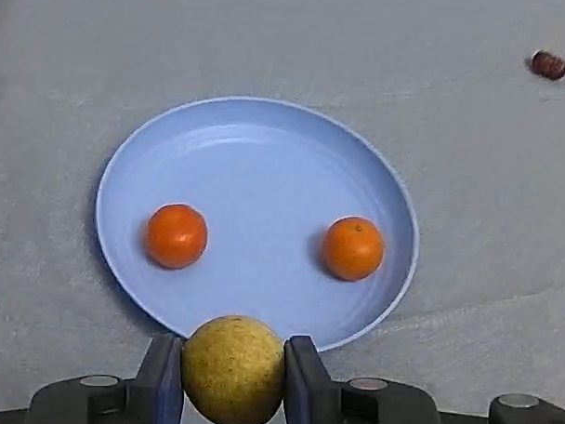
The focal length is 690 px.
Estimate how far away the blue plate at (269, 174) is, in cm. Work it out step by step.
Physical span ≈ 20.0 cm
Opposite edges: (95, 204), (417, 237)
Span in the image = √((417 − 95)² + (237 − 204)²) = 324 px
Distance from the camera = focal length × physical span / span in the image = 690 × 20.0 / 324 = 42.6 cm
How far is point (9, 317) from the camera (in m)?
0.336
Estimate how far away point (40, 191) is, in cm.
41.4
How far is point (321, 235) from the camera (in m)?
0.435
